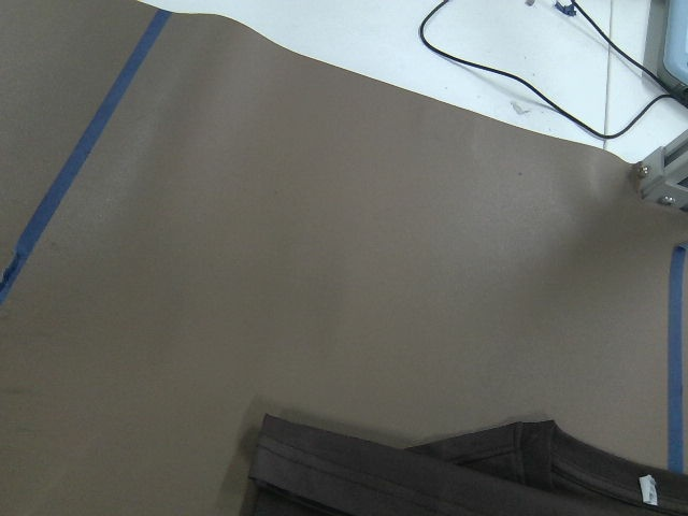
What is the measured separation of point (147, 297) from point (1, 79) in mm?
180

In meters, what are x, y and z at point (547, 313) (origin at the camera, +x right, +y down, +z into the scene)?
(0.130, 0.034, 0.320)

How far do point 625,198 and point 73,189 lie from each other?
372mm

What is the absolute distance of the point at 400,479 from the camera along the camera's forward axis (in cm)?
26.5

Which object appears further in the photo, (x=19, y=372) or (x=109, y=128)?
(x=109, y=128)

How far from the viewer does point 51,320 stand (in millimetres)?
270

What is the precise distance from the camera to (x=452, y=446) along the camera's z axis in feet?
0.911

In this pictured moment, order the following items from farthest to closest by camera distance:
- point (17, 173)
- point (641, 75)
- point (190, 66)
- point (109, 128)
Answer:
point (641, 75)
point (190, 66)
point (109, 128)
point (17, 173)

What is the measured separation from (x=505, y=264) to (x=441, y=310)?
5.7cm

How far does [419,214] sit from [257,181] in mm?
109

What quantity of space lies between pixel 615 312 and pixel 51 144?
14.78 inches

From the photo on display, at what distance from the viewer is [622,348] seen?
1.048 ft

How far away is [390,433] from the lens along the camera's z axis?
27.7cm

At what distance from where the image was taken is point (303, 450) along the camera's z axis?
26.4cm

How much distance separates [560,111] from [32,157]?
487 mm

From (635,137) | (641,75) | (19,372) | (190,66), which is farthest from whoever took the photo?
(641,75)

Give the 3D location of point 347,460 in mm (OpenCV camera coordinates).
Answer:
(2, 106, 267)

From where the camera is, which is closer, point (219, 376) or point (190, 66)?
point (219, 376)

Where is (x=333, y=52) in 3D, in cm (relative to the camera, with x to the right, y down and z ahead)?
(-1.1, -21.3, 51.1)

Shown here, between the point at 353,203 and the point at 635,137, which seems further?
the point at 635,137

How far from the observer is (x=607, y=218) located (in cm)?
35.5

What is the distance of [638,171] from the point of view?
1.206 feet

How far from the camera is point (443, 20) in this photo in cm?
55.4
